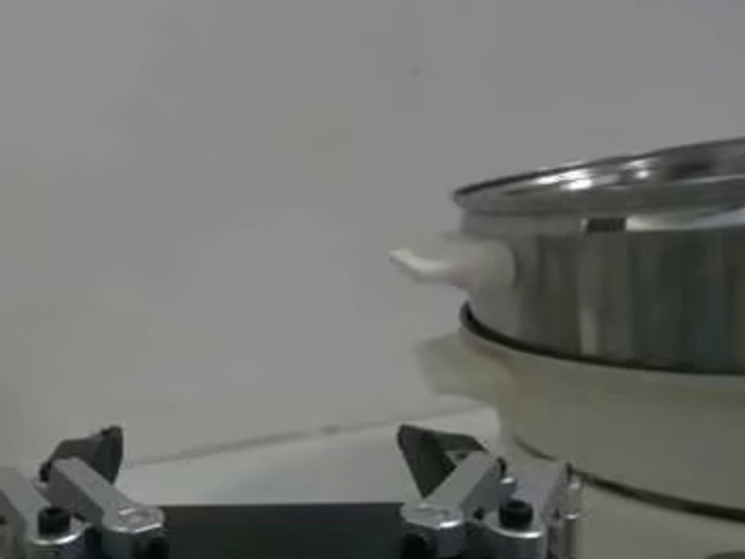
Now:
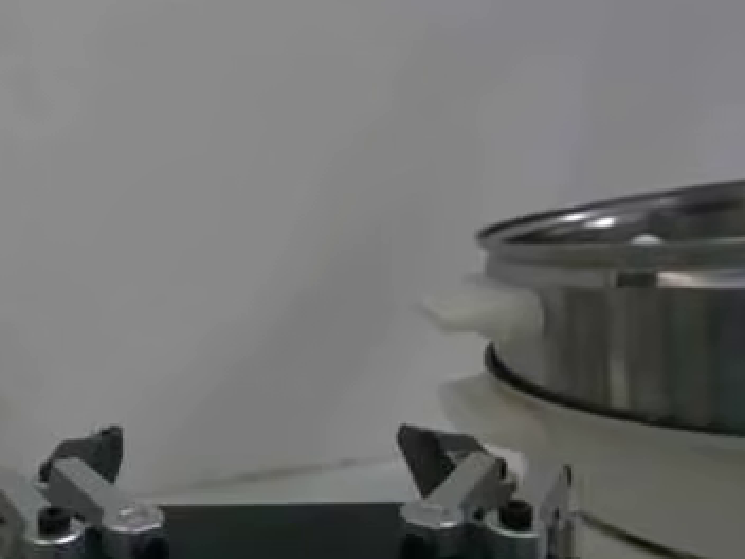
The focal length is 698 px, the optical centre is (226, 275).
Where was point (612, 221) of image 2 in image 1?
[587, 183]
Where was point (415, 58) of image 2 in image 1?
[394, 27]
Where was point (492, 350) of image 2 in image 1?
[467, 307]
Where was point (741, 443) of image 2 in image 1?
[704, 381]
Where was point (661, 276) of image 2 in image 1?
[629, 220]
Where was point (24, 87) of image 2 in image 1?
[2, 58]
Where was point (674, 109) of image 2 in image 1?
[649, 77]
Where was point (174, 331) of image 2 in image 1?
[156, 302]
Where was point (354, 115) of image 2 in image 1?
[334, 85]
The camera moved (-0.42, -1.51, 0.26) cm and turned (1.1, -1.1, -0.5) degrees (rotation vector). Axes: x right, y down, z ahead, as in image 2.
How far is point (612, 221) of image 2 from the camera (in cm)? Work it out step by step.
In image 1: (587, 183)
Lens distortion: small
With the camera's turn undone = (587, 183) rotated by (-1.1, 1.1, 0.5) degrees = (604, 199)
Disparity in y = 199 − 221 = -22 px
Pixels from centre = 199 − 275 = -76 px
Depth = (focal length × move down − pixels from centre × move ahead) / disparity = (698 × (-1.51) − (-76) × 0.26) / (-22) = (-1053.98 − (-19.76)) / (-22) = -1034.22 / (-22) = 47.0 cm
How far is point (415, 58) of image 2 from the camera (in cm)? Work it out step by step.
In image 1: (394, 27)
Lens distortion: small
With the camera's turn undone = (394, 27) rotated by (-1.1, 1.1, 0.5) degrees = (409, 42)
Disparity in y = 42 − 58 = -16 px
Pixels from centre = 42 − 275 = -233 px
Depth = (focal length × move down − pixels from centre × move ahead) / disparity = (698 × (-1.51) − (-233) × 0.26) / (-16) = (-1053.98 − (-60.58)) / (-16) = -993.4 / (-16) = 62.1 cm
